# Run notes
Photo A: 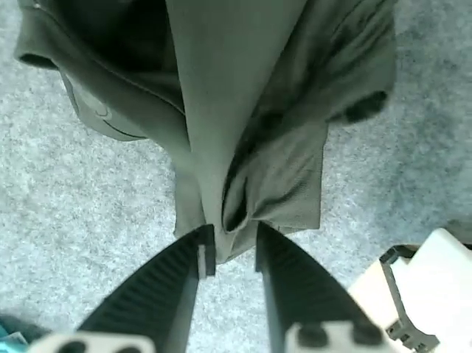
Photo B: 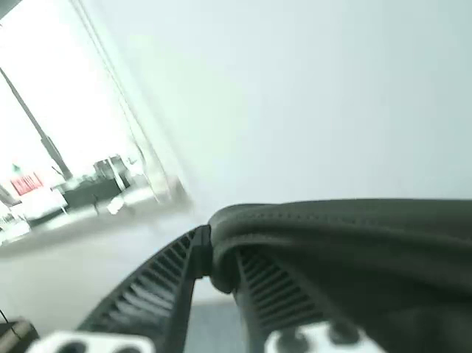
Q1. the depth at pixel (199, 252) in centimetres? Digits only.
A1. 11.8

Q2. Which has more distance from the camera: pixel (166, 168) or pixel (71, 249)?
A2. pixel (71, 249)

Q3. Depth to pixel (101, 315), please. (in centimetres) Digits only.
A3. 8.6

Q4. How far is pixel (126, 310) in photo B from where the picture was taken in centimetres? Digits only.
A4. 8.7

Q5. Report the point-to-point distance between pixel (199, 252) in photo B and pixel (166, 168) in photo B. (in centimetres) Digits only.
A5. 60.1

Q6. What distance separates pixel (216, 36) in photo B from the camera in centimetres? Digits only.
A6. 55.4

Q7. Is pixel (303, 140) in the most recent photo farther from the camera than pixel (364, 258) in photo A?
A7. Yes

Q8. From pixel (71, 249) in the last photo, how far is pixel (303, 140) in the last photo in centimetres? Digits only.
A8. 68.9

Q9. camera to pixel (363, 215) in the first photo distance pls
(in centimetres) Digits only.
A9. 20.2

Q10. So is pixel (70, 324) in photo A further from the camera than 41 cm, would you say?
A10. No

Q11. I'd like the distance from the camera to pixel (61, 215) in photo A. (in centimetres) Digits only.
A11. 20.2

